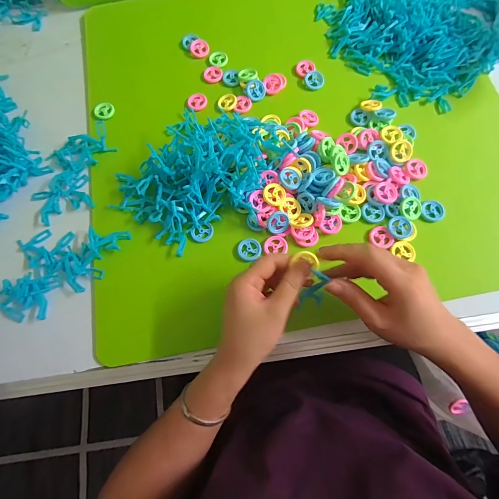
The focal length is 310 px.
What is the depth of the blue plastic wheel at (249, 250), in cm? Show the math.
Edges: (236, 250), (262, 250)
Physical size ≈ 3.3 cm
Size in pixels = 262 - 236 = 26 px
Depth = focal length × physical size / size in pixels = 310 × 3.3 / 26 = 39.3 cm
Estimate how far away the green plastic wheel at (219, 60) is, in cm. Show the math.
Edges: (208, 59), (228, 59)
Physical size ≈ 3.1 cm
Size in pixels = 228 - 208 = 20 px
Depth = focal length × physical size / size in pixels = 310 × 3.1 / 20 = 48.0 cm
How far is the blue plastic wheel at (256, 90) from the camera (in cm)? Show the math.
Edges: (255, 79), (255, 102)
Physical size ≈ 3.4 cm
Size in pixels = 102 - 79 = 23 px
Depth = focal length × physical size / size in pixels = 310 × 3.4 / 23 = 45.8 cm
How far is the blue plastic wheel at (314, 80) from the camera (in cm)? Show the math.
Edges: (303, 80), (324, 80)
Physical size ≈ 3.2 cm
Size in pixels = 324 - 303 = 21 px
Depth = focal length × physical size / size in pixels = 310 × 3.2 / 21 = 47.2 cm
